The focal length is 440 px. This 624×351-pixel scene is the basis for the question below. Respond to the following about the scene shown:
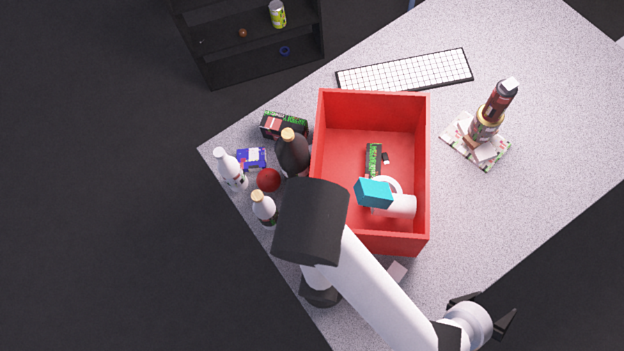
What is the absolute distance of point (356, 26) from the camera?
95.28 inches

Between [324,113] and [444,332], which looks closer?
[444,332]

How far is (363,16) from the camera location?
8.009ft

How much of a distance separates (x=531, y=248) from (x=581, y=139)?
386 millimetres

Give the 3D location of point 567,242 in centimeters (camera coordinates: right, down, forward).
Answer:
(110.3, 29.0, 191.5)

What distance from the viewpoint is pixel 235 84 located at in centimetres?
233.6

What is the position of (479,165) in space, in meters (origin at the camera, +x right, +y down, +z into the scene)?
(0.498, -0.030, 1.318)

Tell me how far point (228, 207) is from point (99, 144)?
78.2 cm

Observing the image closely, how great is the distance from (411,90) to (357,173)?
0.332 meters

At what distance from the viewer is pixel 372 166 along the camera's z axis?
1.312 metres

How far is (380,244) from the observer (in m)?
1.137

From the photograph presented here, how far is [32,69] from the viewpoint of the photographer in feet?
8.118

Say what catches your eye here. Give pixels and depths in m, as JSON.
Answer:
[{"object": "block", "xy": [509, 85], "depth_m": 1.061}, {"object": "mug", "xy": [398, 207], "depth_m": 1.165}, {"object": "keyboard", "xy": [409, 73], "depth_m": 1.452}, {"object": "box", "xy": [372, 193], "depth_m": 1.105}]

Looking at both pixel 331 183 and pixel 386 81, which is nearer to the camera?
pixel 331 183

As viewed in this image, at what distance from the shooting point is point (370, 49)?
1.515m

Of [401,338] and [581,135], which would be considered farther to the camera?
[581,135]

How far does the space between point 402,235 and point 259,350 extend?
1.080 metres

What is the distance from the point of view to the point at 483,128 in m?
1.214
